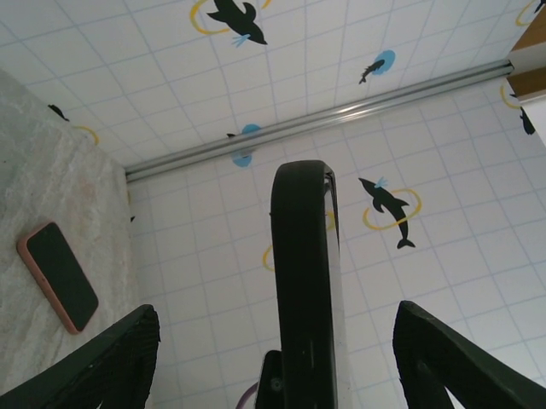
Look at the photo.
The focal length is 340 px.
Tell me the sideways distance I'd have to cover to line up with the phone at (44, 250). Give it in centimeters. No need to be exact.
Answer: Seen from the wrist camera, the phone at (44, 250) is offset from the fingertips by 29 cm left.
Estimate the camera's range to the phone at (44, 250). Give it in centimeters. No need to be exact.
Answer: The distance from the camera to the phone at (44, 250) comes out to 42 cm.
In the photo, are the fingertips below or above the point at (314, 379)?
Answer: In the photo, the fingertips are above the point at (314, 379).
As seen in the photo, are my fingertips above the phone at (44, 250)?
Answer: No.
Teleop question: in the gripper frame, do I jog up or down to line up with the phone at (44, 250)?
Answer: In the tool frame, pointing straight at the phone at (44, 250) requires the gripper to move down.
